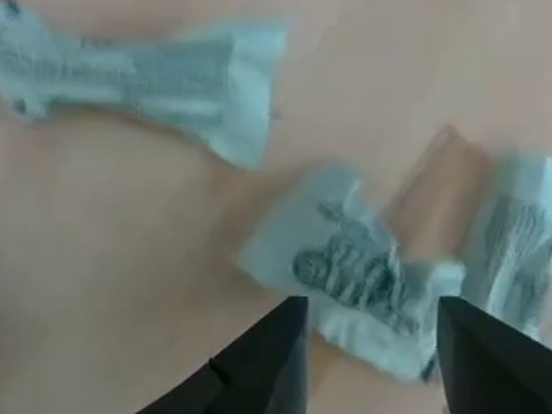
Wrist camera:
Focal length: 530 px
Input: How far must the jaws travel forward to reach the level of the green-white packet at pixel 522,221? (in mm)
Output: 30
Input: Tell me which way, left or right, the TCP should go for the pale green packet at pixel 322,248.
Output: left
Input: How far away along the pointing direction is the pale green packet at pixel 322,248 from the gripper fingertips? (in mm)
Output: 8
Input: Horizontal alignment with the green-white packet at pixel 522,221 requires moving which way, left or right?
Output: right
